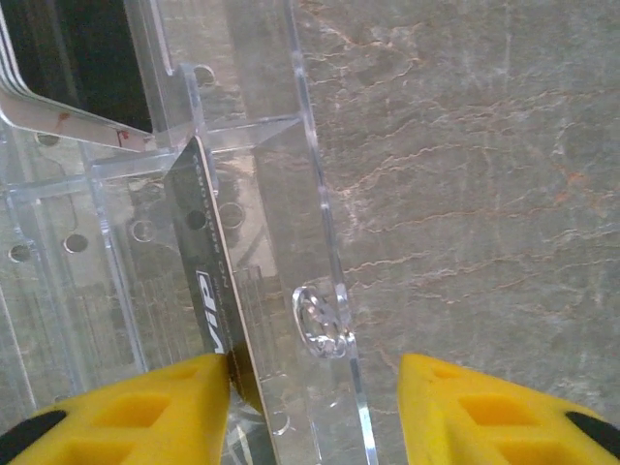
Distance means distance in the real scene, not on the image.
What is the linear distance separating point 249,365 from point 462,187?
0.168 meters

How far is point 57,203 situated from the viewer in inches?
5.81

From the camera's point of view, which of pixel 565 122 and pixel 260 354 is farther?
pixel 565 122

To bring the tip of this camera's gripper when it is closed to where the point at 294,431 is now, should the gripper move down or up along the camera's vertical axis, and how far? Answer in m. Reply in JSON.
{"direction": "down", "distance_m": 0.064}

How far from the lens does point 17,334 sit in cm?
14.5

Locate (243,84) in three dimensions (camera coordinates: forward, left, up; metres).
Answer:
(0.168, 0.031, 0.065)

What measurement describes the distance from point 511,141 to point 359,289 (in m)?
0.125

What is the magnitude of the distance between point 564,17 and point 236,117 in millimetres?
211

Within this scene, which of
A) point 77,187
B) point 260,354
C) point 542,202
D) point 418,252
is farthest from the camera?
point 542,202

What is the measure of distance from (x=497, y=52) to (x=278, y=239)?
0.164 m

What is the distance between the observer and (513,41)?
8.50 inches

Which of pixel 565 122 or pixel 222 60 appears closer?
pixel 222 60

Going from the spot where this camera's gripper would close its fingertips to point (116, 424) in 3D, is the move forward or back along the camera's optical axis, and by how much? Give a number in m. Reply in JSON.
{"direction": "back", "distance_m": 0.025}

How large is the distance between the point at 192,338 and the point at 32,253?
7.1 cm

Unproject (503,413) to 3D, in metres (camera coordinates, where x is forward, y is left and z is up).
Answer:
(0.071, -0.036, -0.035)

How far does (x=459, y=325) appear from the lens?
0.699ft

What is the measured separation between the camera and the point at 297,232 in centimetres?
18.0

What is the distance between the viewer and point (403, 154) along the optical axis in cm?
19.6

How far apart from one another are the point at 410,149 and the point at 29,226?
17.3 cm

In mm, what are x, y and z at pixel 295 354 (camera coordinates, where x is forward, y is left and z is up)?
(183, 9, -60)

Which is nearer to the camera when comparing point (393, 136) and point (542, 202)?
point (393, 136)

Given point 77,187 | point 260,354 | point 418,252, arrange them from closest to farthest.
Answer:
1. point 77,187
2. point 260,354
3. point 418,252

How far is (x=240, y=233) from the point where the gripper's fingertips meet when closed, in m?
0.091

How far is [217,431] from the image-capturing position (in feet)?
0.277

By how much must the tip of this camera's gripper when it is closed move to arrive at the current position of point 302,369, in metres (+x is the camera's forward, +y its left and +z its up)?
(0.091, 0.006, -0.033)

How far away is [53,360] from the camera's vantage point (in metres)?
0.150

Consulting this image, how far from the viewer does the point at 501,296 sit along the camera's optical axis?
8.73 inches
